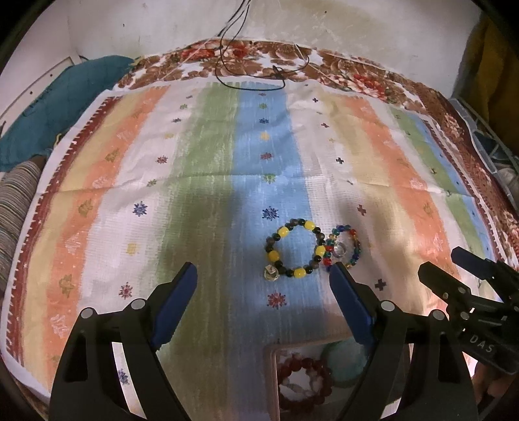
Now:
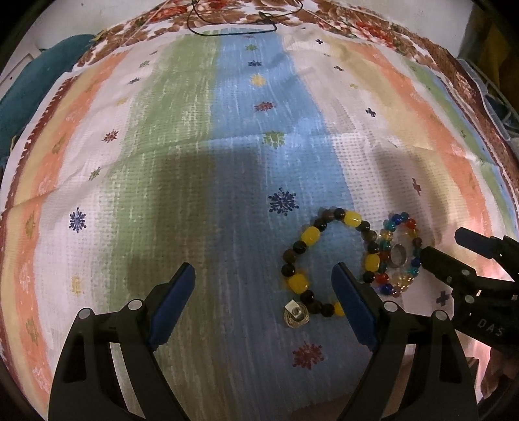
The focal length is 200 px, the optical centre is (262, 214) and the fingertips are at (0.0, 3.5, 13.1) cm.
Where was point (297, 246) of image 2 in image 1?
[275, 236]
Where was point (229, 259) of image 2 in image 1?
[237, 240]
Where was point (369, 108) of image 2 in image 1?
[340, 157]
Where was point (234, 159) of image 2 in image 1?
[245, 187]
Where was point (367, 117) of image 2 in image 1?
[335, 164]
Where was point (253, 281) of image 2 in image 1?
[249, 252]
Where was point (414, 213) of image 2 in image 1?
[355, 226]
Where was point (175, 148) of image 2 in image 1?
[211, 177]
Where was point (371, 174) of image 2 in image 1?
[327, 201]
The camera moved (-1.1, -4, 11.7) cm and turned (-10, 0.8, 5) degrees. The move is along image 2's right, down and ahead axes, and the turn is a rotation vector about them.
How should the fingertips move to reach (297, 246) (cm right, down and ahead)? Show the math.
Same point in image 1: (275, 236)
Lens distortion: small
Corrected for the turn = (275, 236) rotated by (10, -0.8, -5) degrees = (272, 200)
Parallax in y = 200 - 246 = -46 px
Pixels from centre = 200 - 214 = -14 px
Depth = (focal length × move down - pixels from centre × move ahead) / parallax = (200 × (-4) - (-14) × 11.7) / (-46) = (-800 - (-163.8)) / (-46) = -636.2 / (-46) = 13.8 cm
Right of the camera = (x - centre x) × depth / focal length = (297 - 262) × 13.8 / 200 = 2.4 cm
Down from the camera = (y - centre y) × depth / focal length = (246 - 214) × 13.8 / 200 = 2.2 cm
From the fingertips = (right, down, depth) - fingertips = (2.4, 2.2, 13.8) - (0.0, 3.5, 13.1) = (2.4, -1.3, 0.7) cm
Would closing now pinch that exact spot? maybe
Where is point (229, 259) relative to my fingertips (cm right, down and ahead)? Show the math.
Same point in image 1: (237, 240)
Lens distortion: small
Corrected for the turn = (237, 240) rotated by (10, -0.8, -5) degrees = (235, 207)
Parallax in y = 207 - 259 = -52 px
Pixels from centre = 207 - 214 = -7 px
Depth = (focal length × move down - pixels from centre × move ahead) / parallax = (200 × (-4) - (-7) × 11.7) / (-52) = (-800 - (-81.9)) / (-52) = -718.1 / (-52) = 13.8 cm
Right of the camera ≈ -2.4 cm
Down from the camera ≈ 3.2 cm
From the fingertips = (right, down, depth) - fingertips = (-2.4, 3.2, 13.8) - (0.0, 3.5, 13.1) = (-2.4, -0.3, 0.7) cm
Would closing now pinch that exact spot? maybe
